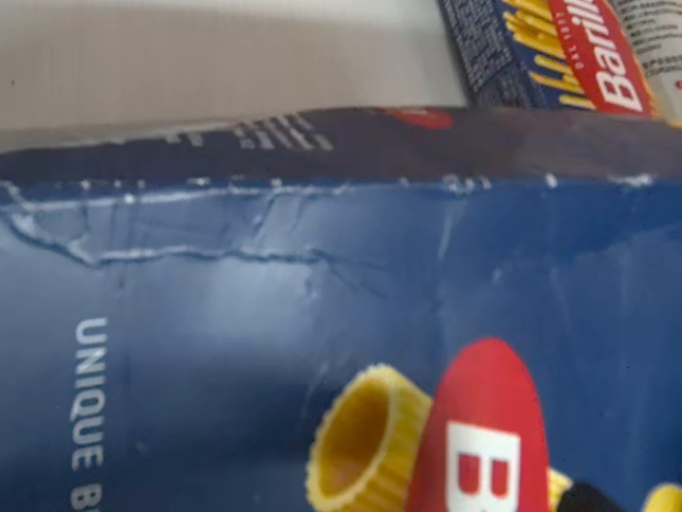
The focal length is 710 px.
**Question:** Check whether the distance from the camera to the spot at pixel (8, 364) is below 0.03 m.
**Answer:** No.

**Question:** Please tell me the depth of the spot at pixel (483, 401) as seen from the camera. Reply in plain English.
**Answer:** Approximately 0.114 m.

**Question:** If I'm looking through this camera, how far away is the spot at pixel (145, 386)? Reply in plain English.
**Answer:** The camera is 0.085 m from the spot at pixel (145, 386).

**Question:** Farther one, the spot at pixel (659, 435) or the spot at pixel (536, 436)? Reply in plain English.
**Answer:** The spot at pixel (659, 435) is further.

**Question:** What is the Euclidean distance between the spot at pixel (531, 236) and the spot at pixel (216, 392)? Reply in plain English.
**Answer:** 0.053 m or so.

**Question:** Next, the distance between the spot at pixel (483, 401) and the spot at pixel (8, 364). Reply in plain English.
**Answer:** ~0.068 m

